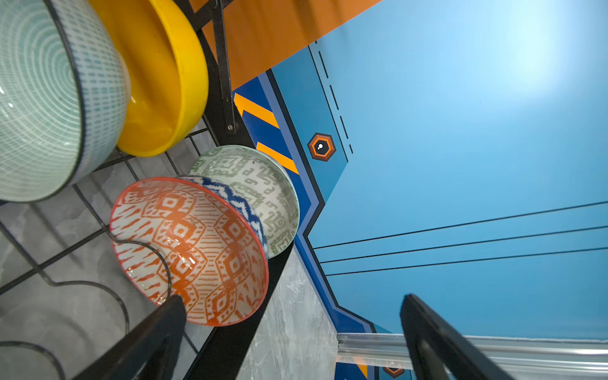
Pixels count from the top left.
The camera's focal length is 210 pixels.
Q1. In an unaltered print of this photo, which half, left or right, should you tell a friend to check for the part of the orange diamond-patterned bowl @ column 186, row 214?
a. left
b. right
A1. a. left

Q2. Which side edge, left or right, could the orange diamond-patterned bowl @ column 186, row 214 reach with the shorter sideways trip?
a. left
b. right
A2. a. left

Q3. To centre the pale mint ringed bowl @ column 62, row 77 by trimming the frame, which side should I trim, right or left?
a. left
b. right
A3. b. right

